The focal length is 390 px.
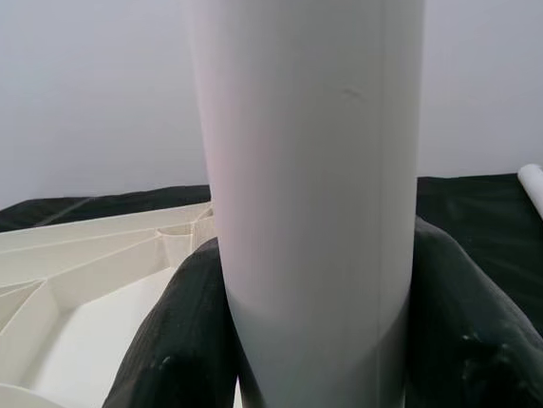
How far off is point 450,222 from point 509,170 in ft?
0.516

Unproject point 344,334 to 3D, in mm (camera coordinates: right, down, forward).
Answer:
(12, 21, 61)

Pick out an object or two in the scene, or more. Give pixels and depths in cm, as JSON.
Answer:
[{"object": "tube", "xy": [313, 176], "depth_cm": 5.6}]

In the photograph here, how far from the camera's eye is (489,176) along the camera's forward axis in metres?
0.489

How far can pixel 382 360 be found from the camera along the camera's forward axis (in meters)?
0.065

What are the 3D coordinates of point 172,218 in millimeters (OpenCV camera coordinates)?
(-98, 14, 386)

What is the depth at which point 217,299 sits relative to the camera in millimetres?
66

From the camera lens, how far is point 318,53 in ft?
0.174

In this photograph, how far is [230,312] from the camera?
69 millimetres

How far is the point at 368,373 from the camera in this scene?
0.065 meters

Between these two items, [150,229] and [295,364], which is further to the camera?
[150,229]

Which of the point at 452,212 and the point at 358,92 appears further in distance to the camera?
the point at 452,212

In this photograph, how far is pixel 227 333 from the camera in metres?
0.067

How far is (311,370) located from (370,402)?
0.013 meters

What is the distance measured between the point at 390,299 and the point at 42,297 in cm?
32.3

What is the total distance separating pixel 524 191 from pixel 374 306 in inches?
19.12

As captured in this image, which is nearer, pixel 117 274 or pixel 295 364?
pixel 295 364

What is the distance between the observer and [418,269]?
6.6 cm
